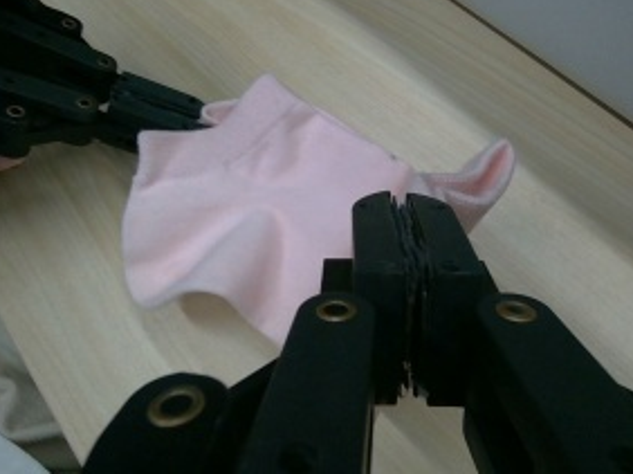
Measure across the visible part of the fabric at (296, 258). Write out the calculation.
Physical size ~ 8.4 cm
Edge pixels: (274, 341), (335, 120)
Size in pixels = sqrt((335 - 274)**2 + (341 - 120)**2) = 229 px
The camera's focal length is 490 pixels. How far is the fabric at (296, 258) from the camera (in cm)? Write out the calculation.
Depth = focal length * physical size / size in pixels = 490 * 8.4 / 229 = 18.0 cm
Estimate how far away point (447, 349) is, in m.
0.075
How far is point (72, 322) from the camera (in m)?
0.193
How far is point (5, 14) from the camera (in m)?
0.180
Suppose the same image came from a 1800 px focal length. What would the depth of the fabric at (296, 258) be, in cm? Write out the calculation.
Depth = focal length * physical size / size in pixels = 1800 * 8.4 / 229 = 66.0 cm
